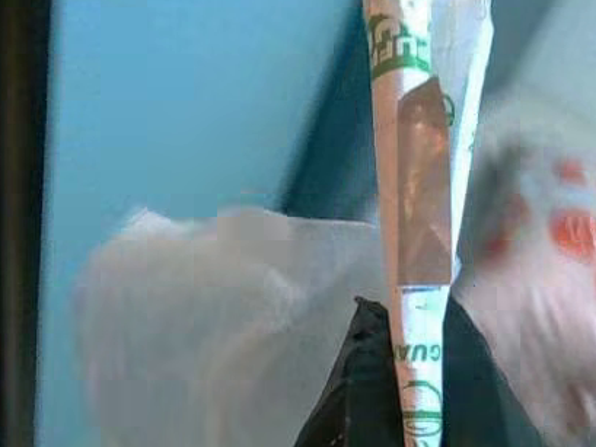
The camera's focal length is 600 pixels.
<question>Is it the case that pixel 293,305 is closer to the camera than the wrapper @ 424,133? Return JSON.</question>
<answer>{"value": false}</answer>
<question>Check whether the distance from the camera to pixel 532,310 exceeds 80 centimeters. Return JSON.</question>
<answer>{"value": false}</answer>
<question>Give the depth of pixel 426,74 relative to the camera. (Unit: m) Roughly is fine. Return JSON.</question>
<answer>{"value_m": 0.07}</answer>
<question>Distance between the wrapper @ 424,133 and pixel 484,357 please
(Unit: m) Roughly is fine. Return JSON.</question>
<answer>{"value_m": 0.03}</answer>
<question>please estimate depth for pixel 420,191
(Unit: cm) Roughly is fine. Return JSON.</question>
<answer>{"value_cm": 7}</answer>
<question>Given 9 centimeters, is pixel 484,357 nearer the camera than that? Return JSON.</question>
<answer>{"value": true}</answer>
